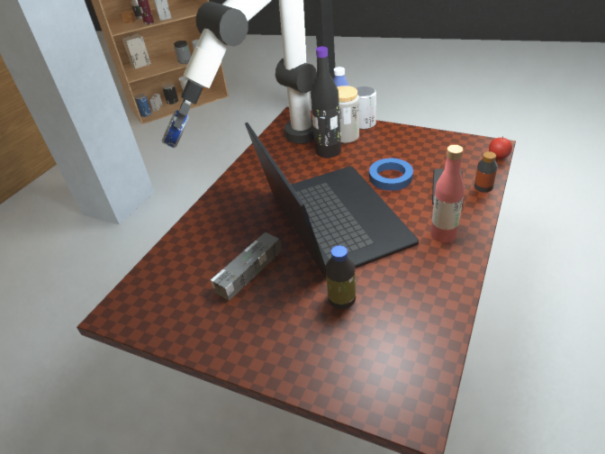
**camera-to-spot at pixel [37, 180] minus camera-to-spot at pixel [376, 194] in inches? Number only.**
52.6

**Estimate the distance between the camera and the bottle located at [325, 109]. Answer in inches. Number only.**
50.8

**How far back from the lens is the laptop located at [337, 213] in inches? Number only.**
46.6

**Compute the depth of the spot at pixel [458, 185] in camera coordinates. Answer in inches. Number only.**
39.1

